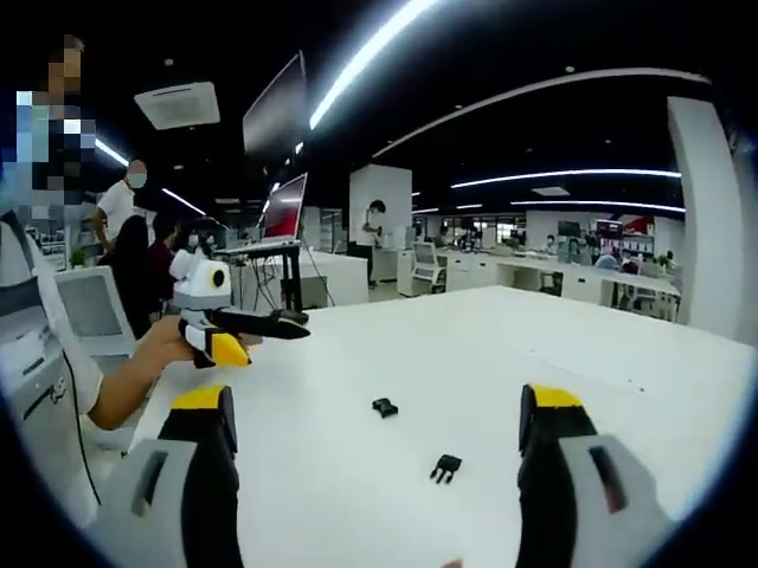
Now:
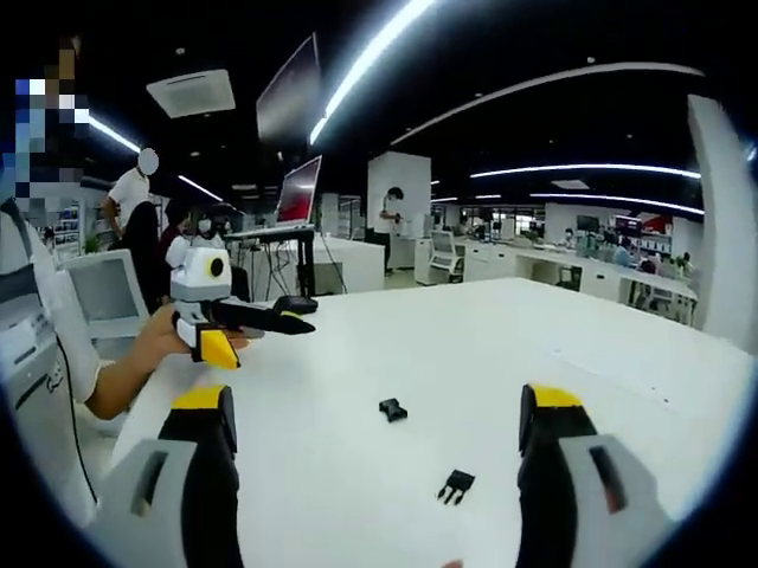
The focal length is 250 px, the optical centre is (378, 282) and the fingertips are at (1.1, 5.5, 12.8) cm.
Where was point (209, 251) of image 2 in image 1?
[210, 263]
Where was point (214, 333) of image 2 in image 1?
[224, 335]
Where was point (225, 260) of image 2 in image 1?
[226, 272]
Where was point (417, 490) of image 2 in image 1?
[411, 482]
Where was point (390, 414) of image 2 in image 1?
[382, 411]
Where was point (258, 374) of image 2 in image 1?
[255, 381]
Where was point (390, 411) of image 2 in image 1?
[382, 409]
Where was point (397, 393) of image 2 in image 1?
[387, 393]
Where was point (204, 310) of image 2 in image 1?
[208, 318]
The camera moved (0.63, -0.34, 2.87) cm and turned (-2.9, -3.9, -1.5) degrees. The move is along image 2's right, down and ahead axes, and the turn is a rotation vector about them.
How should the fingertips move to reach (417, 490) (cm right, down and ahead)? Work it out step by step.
Match in image 1: (411, 482)
Lens distortion: too large to triangulate
Estimated depth ~ 14.4 cm
Right of the camera ~ 3.1 cm
Down from the camera ~ 16.4 cm
From the fingertips = (right, down, depth) - fingertips = (3.1, 16.4, 14.4) - (1.1, 5.5, 12.8) = (2.0, 10.9, 1.6) cm
Between the fingers? no
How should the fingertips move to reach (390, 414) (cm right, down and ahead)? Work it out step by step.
Match in image 1: (382, 411)
Lens distortion: small
Corrected for the turn = (382, 411) rotated by (2.9, 3.9, 1.5) degrees = (396, 396)
Parallax in y = 396 - 414 = -18 px
Pixels from centre = 396 - 282 = 114 px
Depth = (focal length * move down - pixels from centre * move ahead) / parallax = (250 * (-0.34) - 114 * 2.87) / (-18) = (-85 - 327.18) / (-18) = -412.18 / (-18) = 22.9 cm
Right of the camera ~ 1.2 cm
Down from the camera ~ 13.5 cm
From the fingertips = (right, down, depth) - fingertips = (1.2, 13.5, 22.9) - (1.1, 5.5, 12.8) = (0.1, 8.0, 10.1) cm
Between the fingers? no
